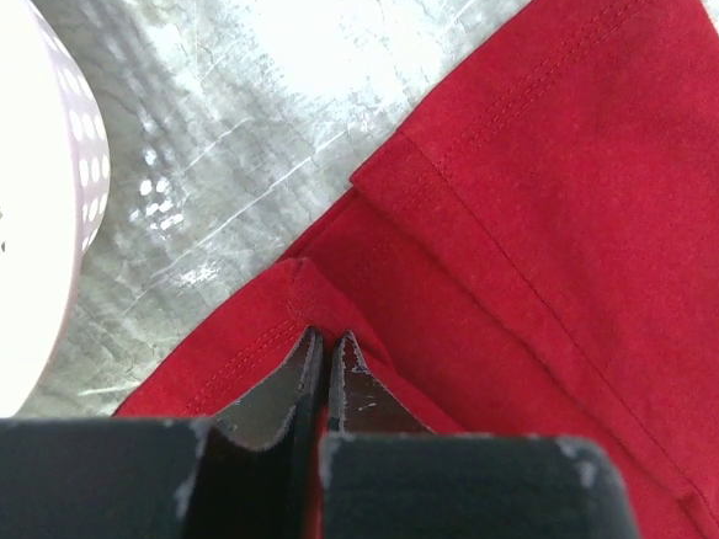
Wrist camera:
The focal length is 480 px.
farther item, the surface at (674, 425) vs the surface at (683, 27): the surface at (674, 425)
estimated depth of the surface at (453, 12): 15.7 cm
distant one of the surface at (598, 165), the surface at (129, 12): the surface at (598, 165)
